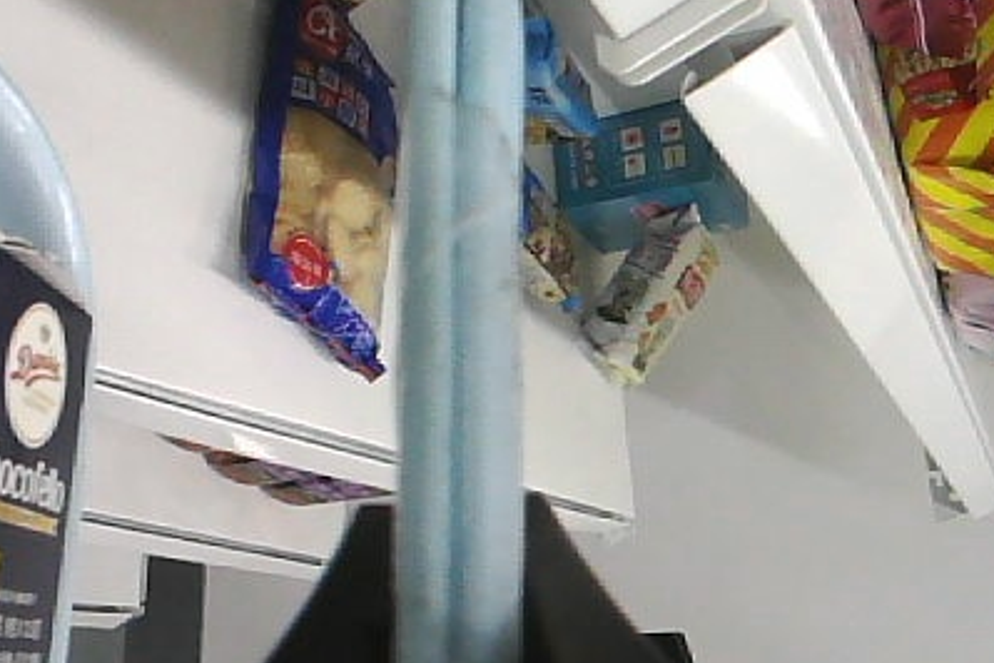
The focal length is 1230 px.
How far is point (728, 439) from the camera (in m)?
1.24
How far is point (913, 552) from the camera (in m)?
1.14
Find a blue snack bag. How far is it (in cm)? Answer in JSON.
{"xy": [317, 215], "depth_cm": 64.5}
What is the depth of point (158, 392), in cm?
55.7
